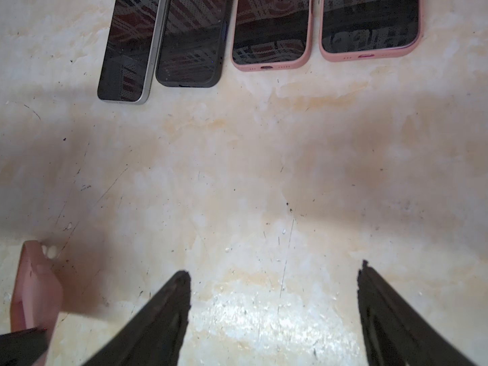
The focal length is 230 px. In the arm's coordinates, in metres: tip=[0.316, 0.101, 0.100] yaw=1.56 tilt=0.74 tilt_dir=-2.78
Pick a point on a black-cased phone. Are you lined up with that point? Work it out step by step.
Black-cased phone: at (194, 29)
Going straight down, the gripper lands at: (305, 253)
Offset right in the picture ≈ -0.103 m
Offset up in the picture ≈ 0.199 m
Picture right, in the arm's axes = (cos(yaw), sin(yaw)) = (cos(1.56), sin(1.56)) = (0.011, 1.000)
Picture up, in the arm's axes = (-sin(yaw), cos(yaw)) = (-1.000, 0.011)
Move = offset right × picture right + offset up × picture up = -0.103 × (0.011, 1.000) + 0.199 × (-1.000, 0.011) = (-0.200, -0.101) m
Goal = tip + move = (0.316, 0.101) + (-0.200, -0.101) = (0.116, 0.000) m
Length of the move = √((-0.200)² + (-0.101)²) = 0.224 m
Lined up (within 0.02 m)? 0.224 ≥ 0.02, so no
